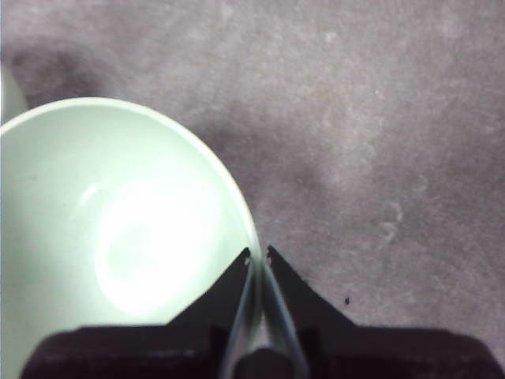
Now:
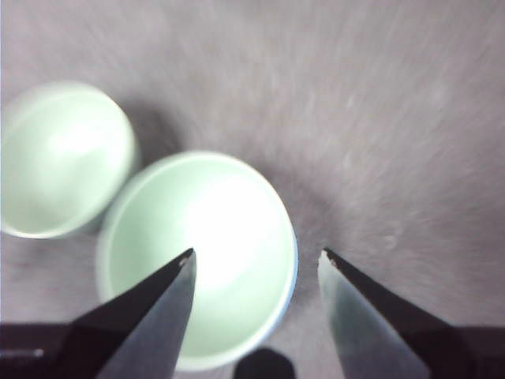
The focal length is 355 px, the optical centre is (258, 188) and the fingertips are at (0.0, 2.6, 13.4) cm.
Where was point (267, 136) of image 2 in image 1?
[217, 88]
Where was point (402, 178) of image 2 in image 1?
[403, 141]
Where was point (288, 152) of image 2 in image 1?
[246, 109]
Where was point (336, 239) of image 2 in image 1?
[314, 229]
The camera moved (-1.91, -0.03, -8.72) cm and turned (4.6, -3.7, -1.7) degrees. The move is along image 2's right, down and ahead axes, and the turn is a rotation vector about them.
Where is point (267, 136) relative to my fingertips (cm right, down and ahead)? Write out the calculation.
Same point in image 1: (217, 88)
Lens distortion: small
With the camera's turn undone = (217, 88) rotated by (-4.6, 3.7, 1.7) degrees = (243, 118)
Disparity in x = 243 - 267 = -24 px
Pixels from centre = 243 - 258 = -15 px
Depth = (focal length * move right - pixels from centre * move ahead) / disparity = (355 * (-1.91) - (-15) * (-8.72)) / (-24) = (-678.05 - 130.8) / (-24) = -808.85 / (-24) = 33.7 cm
Right of the camera = (x - centre x) * depth / focal length = (267 - 258) * 33.7 / 355 = 0.9 cm
Down from the camera = (y - centre y) * depth / focal length = (136 - 188) * 33.7 / 355 = -4.9 cm
Offset = (right, down, depth) - fingertips = (0.9, -4.9, 33.7) - (0.0, 2.6, 13.4) = (0.9, -7.5, 20.3) cm
Between the fingers? no
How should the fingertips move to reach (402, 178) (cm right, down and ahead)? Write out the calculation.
Same point in image 1: (403, 141)
Lens distortion: small
With the camera's turn undone = (403, 141) rotated by (-4.6, 3.7, 1.7) degrees = (430, 174)
Disparity in x = 430 - 402 = 28 px
Pixels from centre = 430 - 258 = 172 px
Depth = (focal length * move right - pixels from centre * move ahead) / disparity = (355 * (-1.91) - 172 * (-8.72)) / 28 = (-678.05 - (-1499.84)) / 28 = 821.79 / 28 = 29.3 cm
Right of the camera = (x - centre x) * depth / focal length = (402 - 258) * 29.3 / 355 = 11.9 cm
Down from the camera = (y - centre y) * depth / focal length = (178 - 188) * 29.3 / 355 = -0.8 cm
Offset = (right, down, depth) - fingertips = (11.9, -0.8, 29.3) - (0.0, 2.6, 13.4) = (11.9, -3.4, 15.9) cm
Between the fingers? no
